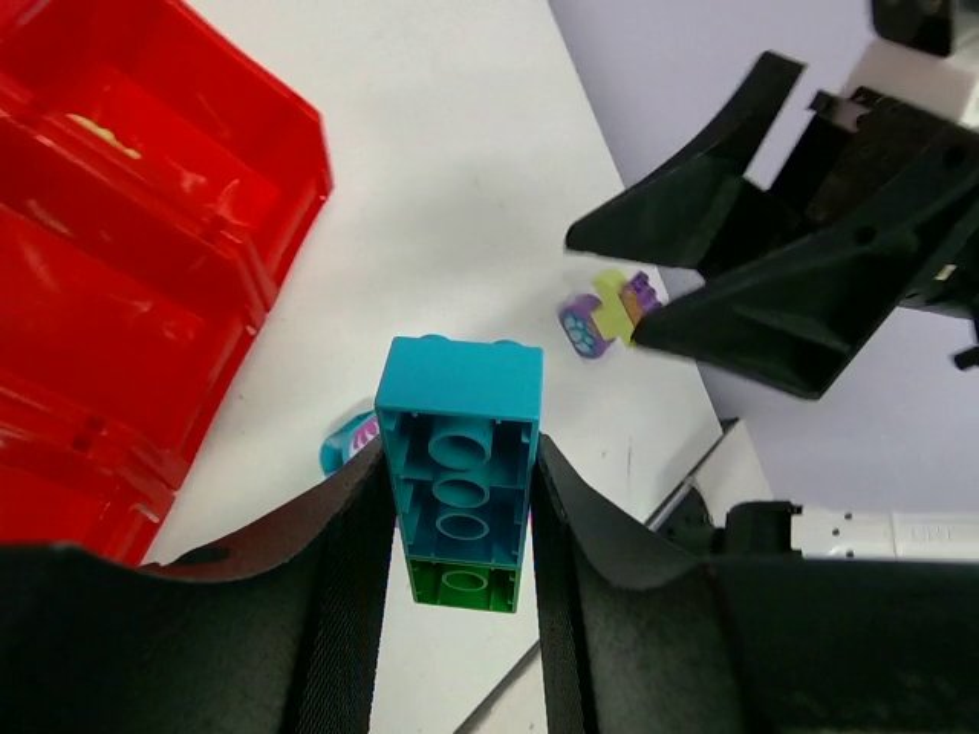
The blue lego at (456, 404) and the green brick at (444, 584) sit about 8.1 cm from each other.
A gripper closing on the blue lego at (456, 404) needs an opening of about 3.0 cm.
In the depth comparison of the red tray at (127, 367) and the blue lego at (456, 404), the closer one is the blue lego.
